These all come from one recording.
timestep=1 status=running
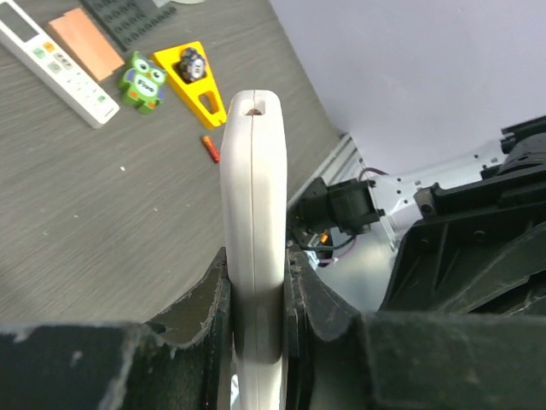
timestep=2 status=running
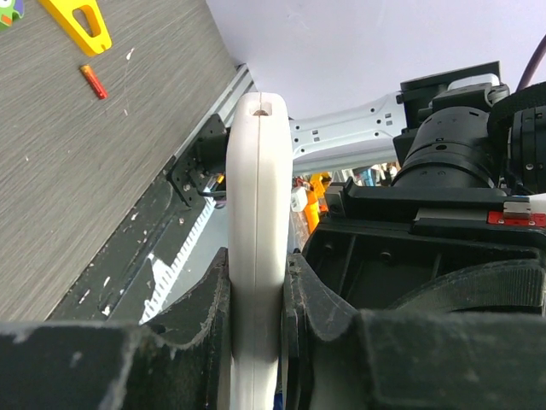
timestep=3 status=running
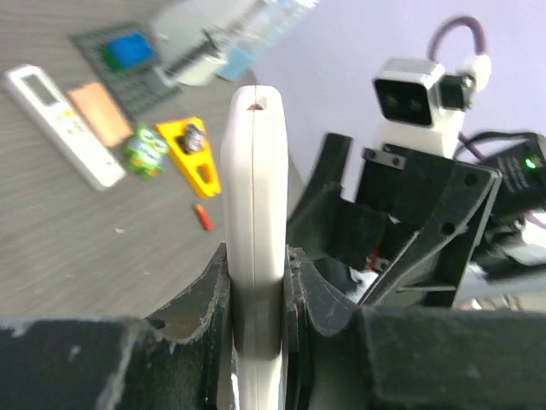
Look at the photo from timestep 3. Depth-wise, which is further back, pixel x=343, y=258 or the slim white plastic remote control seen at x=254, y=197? pixel x=343, y=258
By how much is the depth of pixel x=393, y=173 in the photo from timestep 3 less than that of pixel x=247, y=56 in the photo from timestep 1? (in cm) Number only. 40
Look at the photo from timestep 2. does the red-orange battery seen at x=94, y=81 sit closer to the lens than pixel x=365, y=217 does no
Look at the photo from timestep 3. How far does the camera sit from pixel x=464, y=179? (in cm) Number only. 22
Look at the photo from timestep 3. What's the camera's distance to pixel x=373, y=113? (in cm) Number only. 81
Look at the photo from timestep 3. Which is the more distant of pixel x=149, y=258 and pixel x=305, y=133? pixel x=305, y=133
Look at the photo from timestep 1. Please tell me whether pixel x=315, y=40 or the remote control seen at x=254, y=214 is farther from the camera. pixel x=315, y=40
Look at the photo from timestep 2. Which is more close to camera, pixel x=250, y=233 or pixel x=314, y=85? pixel x=250, y=233
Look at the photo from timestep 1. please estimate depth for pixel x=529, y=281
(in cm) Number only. 16
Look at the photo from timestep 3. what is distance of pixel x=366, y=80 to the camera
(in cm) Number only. 79
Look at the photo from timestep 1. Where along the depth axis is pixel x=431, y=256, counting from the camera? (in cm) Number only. 20
